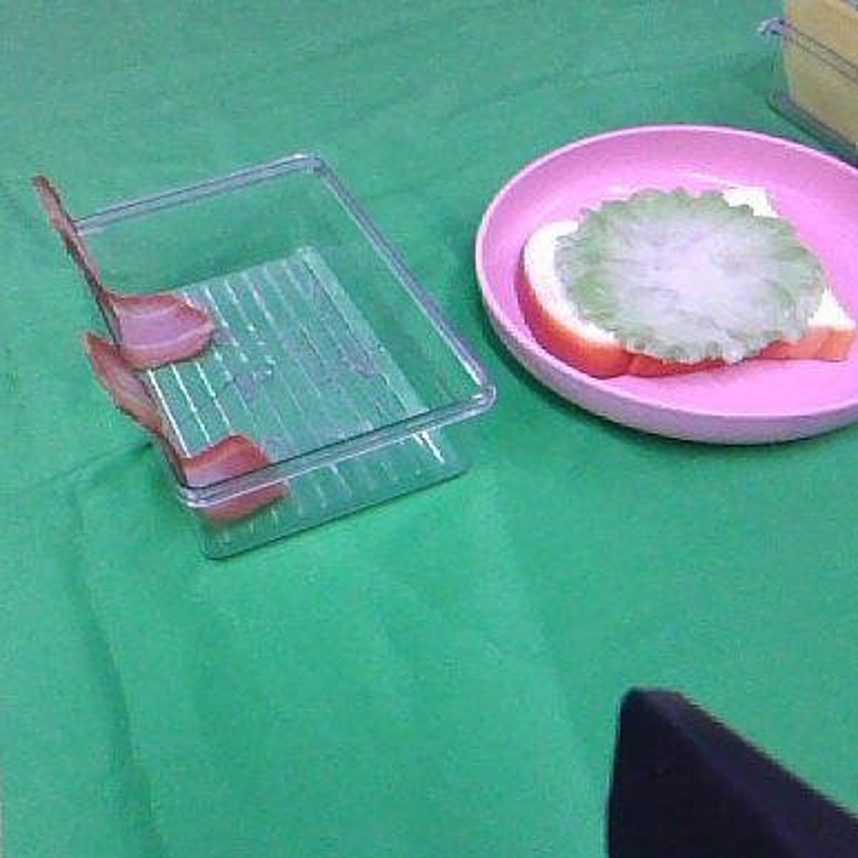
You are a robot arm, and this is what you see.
<question>To drag the bacon strip seen at x=156, y=327 away from the white bread slice seen at x=581, y=343, should I pull it rightward in the picture? Answer in JSON.</question>
<answer>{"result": "no"}</answer>
<question>Camera's-eye view: which sideways move, right or left, would carry the gripper clear of the white bread slice seen at x=581, y=343? Answer in JSON.</question>
<answer>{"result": "left"}</answer>
